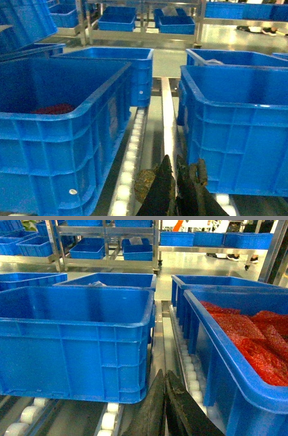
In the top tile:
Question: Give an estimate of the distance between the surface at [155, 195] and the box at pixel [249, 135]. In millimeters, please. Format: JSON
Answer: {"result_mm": 267}

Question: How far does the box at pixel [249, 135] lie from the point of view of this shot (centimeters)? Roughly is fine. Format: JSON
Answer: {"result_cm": 29}

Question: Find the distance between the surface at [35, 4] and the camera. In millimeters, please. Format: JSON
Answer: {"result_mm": 904}

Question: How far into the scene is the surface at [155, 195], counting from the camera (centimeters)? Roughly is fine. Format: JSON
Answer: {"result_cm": 7}

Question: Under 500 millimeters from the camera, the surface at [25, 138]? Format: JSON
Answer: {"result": true}

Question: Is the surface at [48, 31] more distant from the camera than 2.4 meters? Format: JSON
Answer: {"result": false}

